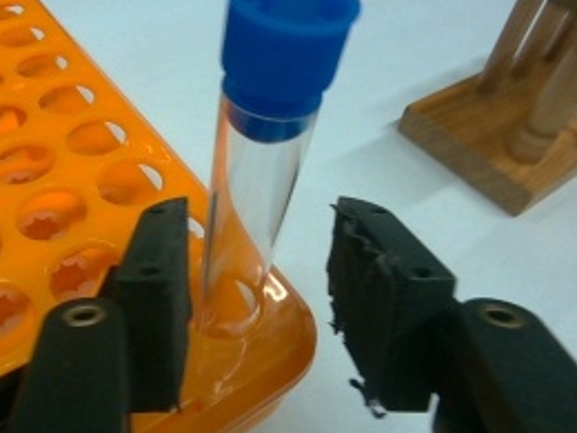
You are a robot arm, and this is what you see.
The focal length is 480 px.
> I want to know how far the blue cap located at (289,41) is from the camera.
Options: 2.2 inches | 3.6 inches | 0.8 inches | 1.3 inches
2.2 inches
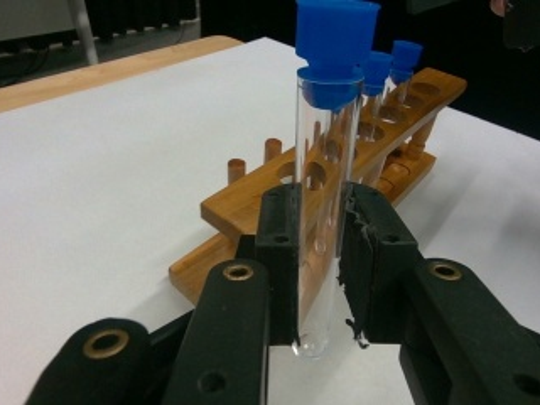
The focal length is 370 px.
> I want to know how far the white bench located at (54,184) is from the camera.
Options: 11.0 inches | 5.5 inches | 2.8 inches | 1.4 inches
11.0 inches
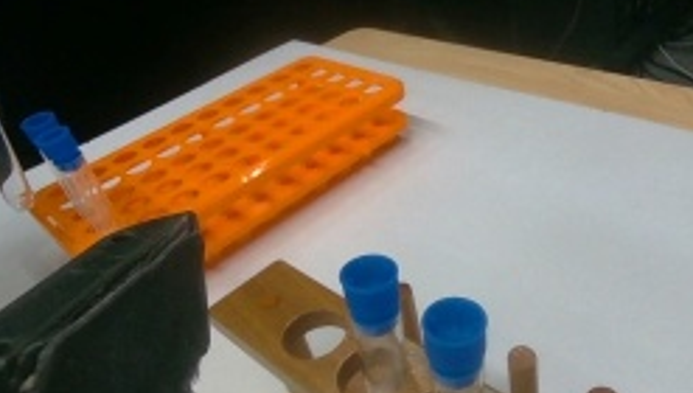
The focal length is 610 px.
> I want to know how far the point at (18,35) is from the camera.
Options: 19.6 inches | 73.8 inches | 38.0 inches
38.0 inches
